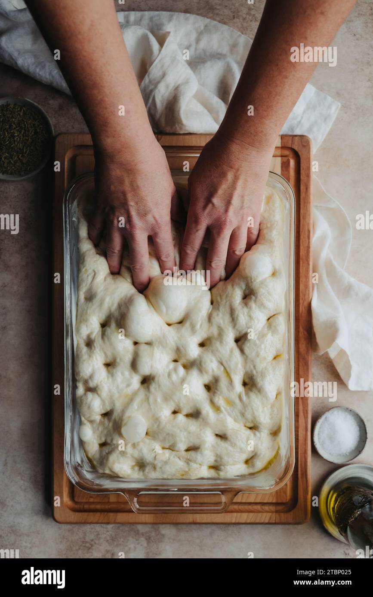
1. In this image, is the wooden cutting board narrower than 26 inches? Return JSON.
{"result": true}
2. What is the true length of the wooden cutting board, not its size in pixels? Report lengths in inches. Return JSON.
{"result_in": 17.0}
3. Looking at the picture, what's the actual width of the glass baking dish? Report lengths in inches. Return JSON.
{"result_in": 9.2}
4. Give me the width of the raw focaccia dough, please. Report lengths in inches. Return JSON.
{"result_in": 8.7}
5. Longest visible extent of the glass baking dish? Report lengths in inches. Return JSON.
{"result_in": 14.7}
